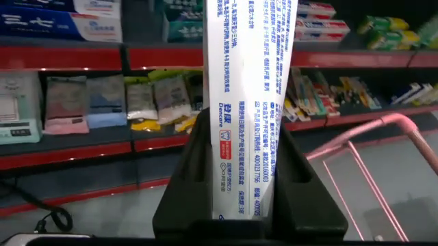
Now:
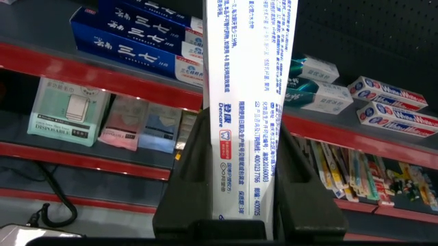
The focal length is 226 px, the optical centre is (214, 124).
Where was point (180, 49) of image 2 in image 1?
[73, 6]
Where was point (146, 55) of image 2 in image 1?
[39, 21]
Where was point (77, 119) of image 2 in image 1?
[11, 118]
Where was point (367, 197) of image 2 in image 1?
[316, 114]
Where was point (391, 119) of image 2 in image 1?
[303, 30]
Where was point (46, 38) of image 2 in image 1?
out of view
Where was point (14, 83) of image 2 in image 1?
out of view
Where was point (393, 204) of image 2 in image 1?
[339, 113]
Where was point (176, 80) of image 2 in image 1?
[86, 42]
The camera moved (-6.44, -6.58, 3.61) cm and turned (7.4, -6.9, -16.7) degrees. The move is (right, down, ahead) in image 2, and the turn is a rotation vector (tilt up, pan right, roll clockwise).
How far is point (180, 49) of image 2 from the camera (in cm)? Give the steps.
Match in image 1: (73, 6)
Lens distortion: small
With the camera's turn undone = (73, 6) rotated by (-7.4, 6.9, 16.7) degrees = (146, 19)
Parallax in x = 146 − 180 = -34 px
Pixels from centre = 146 − 214 = -68 px
Depth = (focal length × move right − pixels from centre × move ahead) ÷ parallax = (226 × (-6.44) − (-68) × 3.61) ÷ (-34) = (-1455.44 − (-245.48)) ÷ (-34) = -1209.96 ÷ (-34) = 35.6 cm
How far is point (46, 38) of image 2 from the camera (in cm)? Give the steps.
Match in image 1: out of view, so can't triangulate
Depth by eye ≈ 35.9 cm
